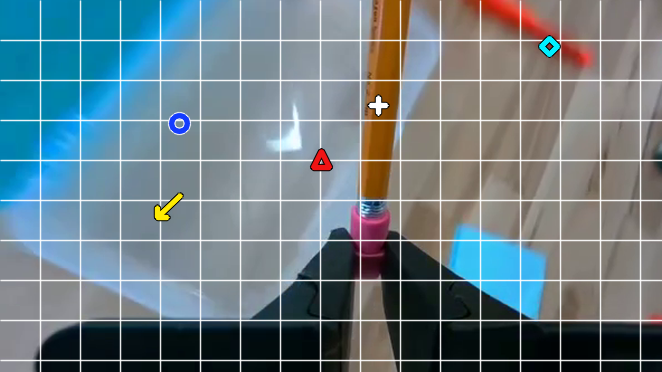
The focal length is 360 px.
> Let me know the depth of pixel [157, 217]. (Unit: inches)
7.6 inches
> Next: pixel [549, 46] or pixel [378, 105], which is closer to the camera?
Pixel [378, 105]
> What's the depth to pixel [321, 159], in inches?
8.7 inches
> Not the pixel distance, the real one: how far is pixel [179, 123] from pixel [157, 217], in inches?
2.1 inches
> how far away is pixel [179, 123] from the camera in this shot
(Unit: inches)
7.9 inches
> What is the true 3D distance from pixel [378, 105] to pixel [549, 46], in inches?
11.2 inches
